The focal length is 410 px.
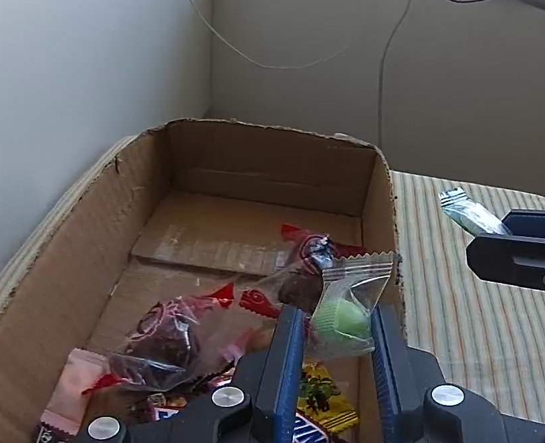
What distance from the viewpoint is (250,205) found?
0.31 metres

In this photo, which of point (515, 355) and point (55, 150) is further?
point (55, 150)

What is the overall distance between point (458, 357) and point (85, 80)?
14.83 inches

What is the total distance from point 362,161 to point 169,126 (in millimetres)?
142

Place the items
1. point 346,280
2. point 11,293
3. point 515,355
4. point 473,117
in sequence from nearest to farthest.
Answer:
point 346,280 → point 11,293 → point 515,355 → point 473,117

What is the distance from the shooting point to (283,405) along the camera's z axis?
0.08 metres

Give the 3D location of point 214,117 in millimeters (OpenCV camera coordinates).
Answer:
(-110, -191, 748)

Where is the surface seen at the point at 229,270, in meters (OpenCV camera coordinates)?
(-0.028, 0.031, 0.258)

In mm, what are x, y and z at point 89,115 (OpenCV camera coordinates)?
(-180, -100, 365)

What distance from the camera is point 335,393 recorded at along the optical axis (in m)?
0.19

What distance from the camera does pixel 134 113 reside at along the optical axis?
0.46m

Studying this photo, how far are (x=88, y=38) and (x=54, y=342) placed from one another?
0.27 m

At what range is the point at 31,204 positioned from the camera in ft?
0.97

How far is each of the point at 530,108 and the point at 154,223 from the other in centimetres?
65.0

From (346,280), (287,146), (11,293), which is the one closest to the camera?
(346,280)

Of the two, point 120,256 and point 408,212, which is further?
point 408,212

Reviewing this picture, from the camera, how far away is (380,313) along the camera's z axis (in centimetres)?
11.2

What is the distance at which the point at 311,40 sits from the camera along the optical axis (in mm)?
619

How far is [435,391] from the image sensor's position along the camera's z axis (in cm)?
7.4

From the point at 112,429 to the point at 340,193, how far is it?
0.25 metres

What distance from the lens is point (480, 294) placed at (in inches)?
10.06

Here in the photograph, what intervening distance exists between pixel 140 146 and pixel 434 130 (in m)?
0.55

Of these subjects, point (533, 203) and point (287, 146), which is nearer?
point (287, 146)
